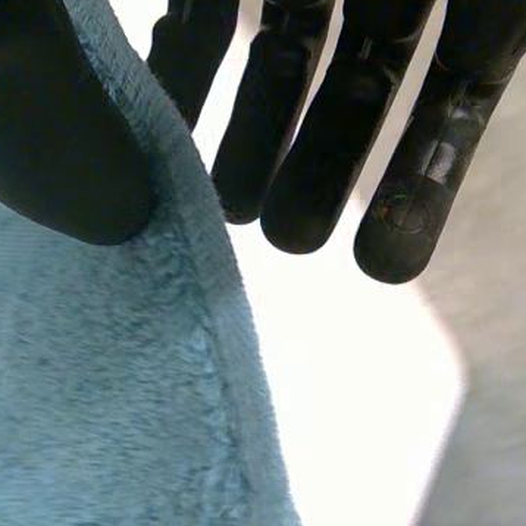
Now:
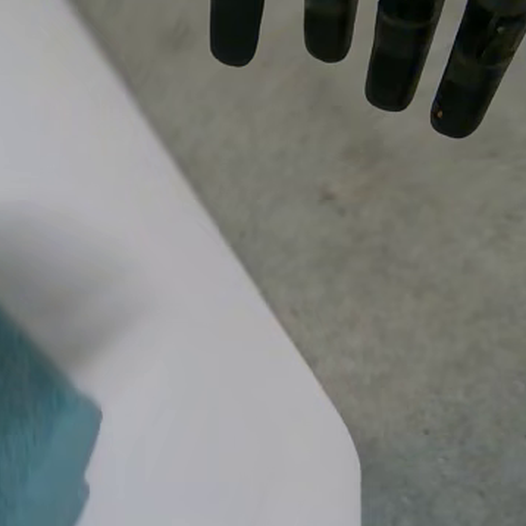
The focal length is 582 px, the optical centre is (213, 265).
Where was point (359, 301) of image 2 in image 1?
[470, 251]
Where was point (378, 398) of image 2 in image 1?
[486, 333]
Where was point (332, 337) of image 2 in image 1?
[447, 279]
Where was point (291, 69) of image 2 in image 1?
[415, 59]
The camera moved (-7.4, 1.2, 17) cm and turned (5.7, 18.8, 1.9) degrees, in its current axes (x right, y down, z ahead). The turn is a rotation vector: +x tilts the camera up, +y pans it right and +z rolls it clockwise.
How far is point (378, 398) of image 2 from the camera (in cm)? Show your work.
Same point in image 1: (486, 333)
Lens distortion: small
With the camera's turn undone = (486, 333) rotated by (-5.7, -18.8, -1.9) degrees = (283, 379)
Parallax in x = 283 - 378 = -95 px
Pixels from centre = 283 - 213 = 70 px
Depth = (focal length * move right - pixels from centre * move ahead) / parallax = (582 * (-7.4) - 70 * 17) / (-95) = (-4306.8 - 1190) / (-95) = -5496.8 / (-95) = 57.9 cm
